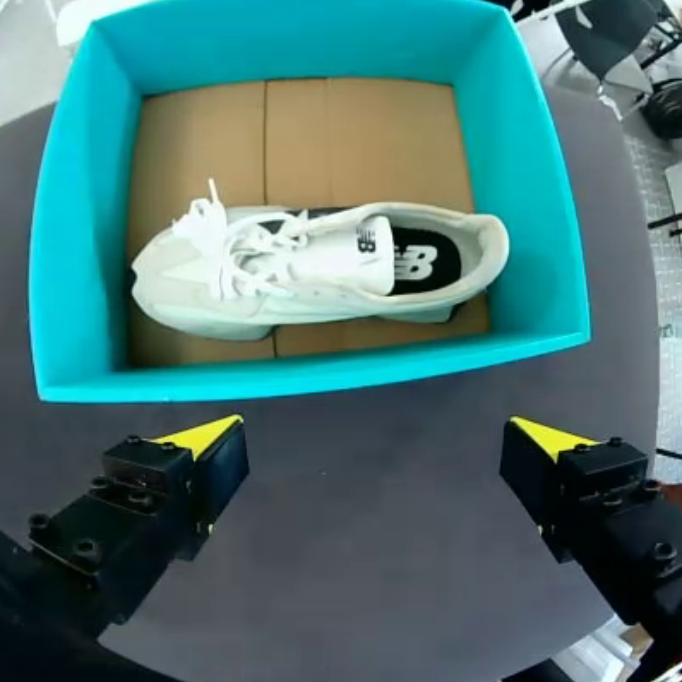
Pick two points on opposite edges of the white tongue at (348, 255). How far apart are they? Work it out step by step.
Actual size ≈ 7.0 cm
Edge pixels: (285, 255), (393, 255)
Size in pixels = 393 - 285 = 108 px
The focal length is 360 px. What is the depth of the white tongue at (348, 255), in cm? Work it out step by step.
Depth = focal length · actual size / size in pixels = 360 · 7.0 / 108 = 23.3 cm
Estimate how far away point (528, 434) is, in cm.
9.4
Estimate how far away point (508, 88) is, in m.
0.269
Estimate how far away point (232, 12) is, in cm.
21.5
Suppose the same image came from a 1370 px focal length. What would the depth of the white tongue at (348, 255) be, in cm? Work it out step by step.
Depth = focal length · actual size / size in pixels = 1370 · 7.0 / 108 = 88.8 cm
